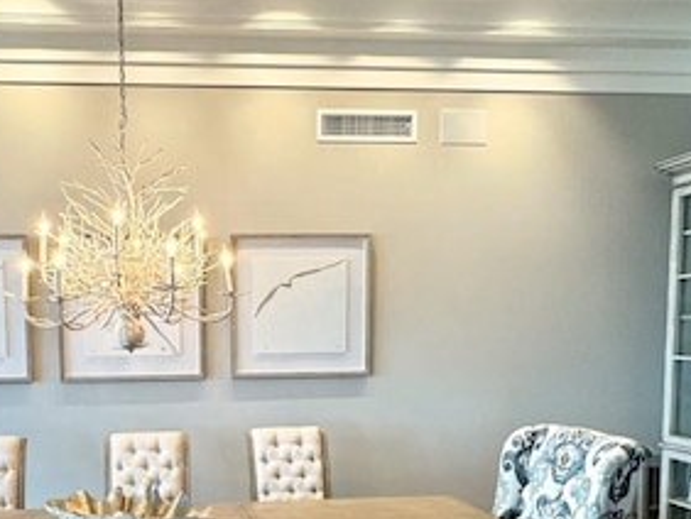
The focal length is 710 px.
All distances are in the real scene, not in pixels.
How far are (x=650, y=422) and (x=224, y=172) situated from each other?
3.09 meters

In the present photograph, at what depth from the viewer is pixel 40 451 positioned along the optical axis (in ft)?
12.2

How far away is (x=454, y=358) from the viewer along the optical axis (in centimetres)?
453

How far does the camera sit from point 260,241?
422cm

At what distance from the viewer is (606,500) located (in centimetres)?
271

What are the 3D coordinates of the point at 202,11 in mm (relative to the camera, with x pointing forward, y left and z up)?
(4152, 835, 1347)

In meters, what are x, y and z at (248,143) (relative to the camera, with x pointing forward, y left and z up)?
(4.27, 0.60, 0.65)

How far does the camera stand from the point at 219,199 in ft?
13.7

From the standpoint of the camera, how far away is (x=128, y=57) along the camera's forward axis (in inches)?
162

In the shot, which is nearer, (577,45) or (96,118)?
(96,118)

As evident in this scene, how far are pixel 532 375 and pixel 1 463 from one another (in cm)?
321

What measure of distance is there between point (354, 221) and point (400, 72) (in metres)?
0.90

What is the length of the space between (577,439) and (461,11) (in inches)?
104

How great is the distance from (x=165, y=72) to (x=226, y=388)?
72.3 inches

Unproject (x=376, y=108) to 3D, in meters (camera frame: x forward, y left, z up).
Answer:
(4.52, -0.12, 0.85)

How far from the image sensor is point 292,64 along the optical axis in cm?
438

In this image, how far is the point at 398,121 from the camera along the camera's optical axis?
4562mm

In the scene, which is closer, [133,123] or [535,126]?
[133,123]

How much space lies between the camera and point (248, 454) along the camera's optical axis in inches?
145

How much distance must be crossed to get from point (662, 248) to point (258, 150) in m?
2.60

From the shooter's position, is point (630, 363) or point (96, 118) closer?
point (96, 118)
